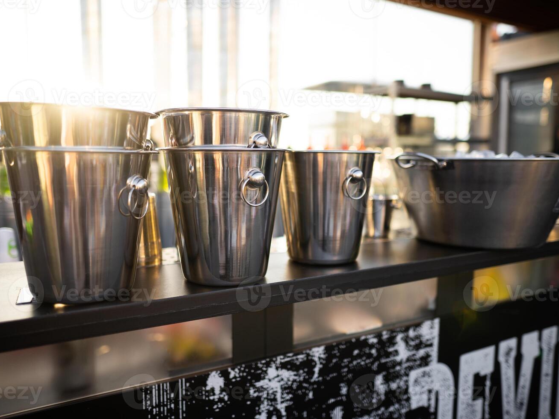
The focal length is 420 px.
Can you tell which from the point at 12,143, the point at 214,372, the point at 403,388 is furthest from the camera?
the point at 403,388

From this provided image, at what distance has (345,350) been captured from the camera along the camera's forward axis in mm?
1069

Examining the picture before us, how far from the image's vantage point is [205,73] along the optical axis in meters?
4.35

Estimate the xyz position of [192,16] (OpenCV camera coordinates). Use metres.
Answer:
(-0.87, -1.95, 4.29)

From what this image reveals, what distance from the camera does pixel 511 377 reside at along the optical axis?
58.7 inches

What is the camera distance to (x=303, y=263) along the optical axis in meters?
0.91

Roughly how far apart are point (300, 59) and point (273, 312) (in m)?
4.23

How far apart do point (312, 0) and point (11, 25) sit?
2.97 m

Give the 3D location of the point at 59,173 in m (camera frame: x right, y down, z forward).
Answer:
(-0.29, -0.05, 0.57)

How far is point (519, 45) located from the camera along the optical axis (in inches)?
179

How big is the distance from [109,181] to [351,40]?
4977 millimetres

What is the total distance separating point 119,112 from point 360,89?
427cm

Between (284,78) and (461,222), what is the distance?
3.88m

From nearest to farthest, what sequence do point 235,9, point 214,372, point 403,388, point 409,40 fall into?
point 214,372 < point 403,388 < point 235,9 < point 409,40

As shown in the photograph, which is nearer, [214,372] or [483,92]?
[214,372]

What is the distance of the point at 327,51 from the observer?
485 centimetres

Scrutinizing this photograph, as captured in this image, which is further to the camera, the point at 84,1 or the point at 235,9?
the point at 235,9

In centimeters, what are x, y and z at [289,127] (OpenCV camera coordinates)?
(11, -91, 473)

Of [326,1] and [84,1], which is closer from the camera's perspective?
[84,1]

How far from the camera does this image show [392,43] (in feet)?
17.3

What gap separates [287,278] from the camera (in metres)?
0.79

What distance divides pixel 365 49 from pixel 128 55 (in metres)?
2.76

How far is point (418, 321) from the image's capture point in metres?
1.22
